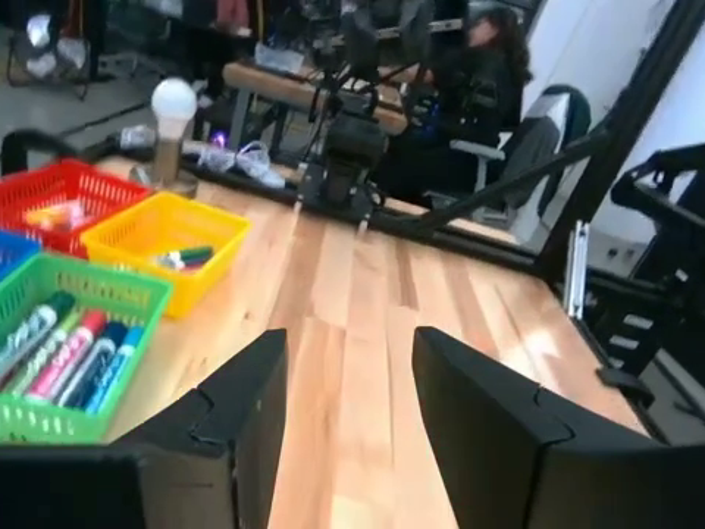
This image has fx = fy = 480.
distance camera to the markers at <60, 353> (millimetres): 322
estimated depth of the point at <228, 110> (millimetres): 2655
the point at <272, 473> depth (millimetres): 86
farthest of the point at <35, 318> and the point at <573, 263>: point at <573, 263>
the point at <107, 224> depth (from camera) (millimetres): 428
far object the point at <53, 224> vs the point at <132, 153>: point at <132, 153>
d(the point at <53, 224>, the markers at <60, 353>) (millimetres): 205
point-to-point distance the point at <107, 224>–the point at <35, 318> (millimetres): 122
